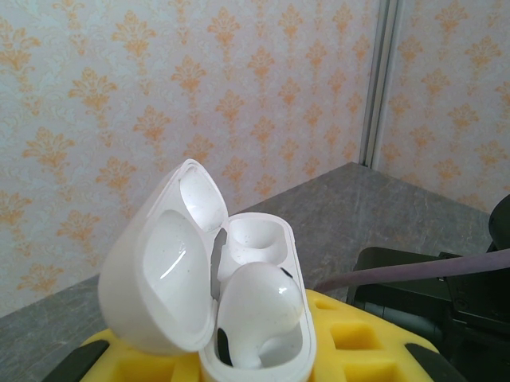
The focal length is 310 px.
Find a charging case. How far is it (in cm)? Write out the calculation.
Position in the image: (158, 305)
Endpoints: (126, 228), (315, 355)
Size in the image = √((315 − 126)² + (355 − 228)²) = 228 px
Physical size ≈ 4.2 cm
Depth = focal length × physical size ÷ size in the image = 310 × 4.2 ÷ 228 = 5.7 cm
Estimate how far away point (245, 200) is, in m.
0.661
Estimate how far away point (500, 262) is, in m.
0.120
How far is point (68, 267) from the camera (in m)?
0.482
